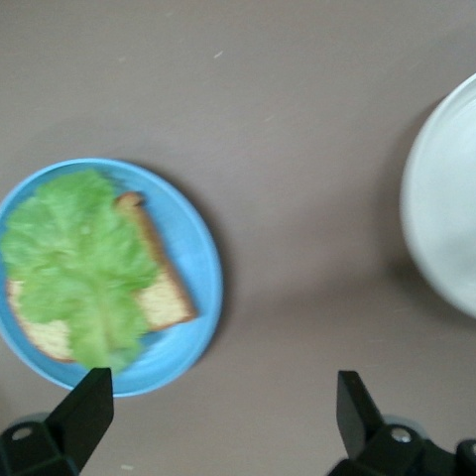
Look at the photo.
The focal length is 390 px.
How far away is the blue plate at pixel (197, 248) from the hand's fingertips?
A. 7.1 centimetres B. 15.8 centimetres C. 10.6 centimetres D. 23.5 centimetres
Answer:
B
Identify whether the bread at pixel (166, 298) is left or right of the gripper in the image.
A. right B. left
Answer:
B
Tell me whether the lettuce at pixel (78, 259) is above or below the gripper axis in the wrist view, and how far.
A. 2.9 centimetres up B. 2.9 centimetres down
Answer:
A
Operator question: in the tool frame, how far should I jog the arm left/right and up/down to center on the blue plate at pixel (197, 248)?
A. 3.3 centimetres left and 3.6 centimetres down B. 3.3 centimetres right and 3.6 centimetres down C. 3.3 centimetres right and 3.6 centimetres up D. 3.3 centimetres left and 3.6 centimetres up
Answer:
D
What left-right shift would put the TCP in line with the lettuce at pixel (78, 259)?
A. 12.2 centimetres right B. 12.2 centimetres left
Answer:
B
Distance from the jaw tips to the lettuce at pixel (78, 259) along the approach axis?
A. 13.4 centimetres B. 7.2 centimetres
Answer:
A
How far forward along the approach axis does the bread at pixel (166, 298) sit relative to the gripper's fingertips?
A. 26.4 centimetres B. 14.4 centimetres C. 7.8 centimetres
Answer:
B
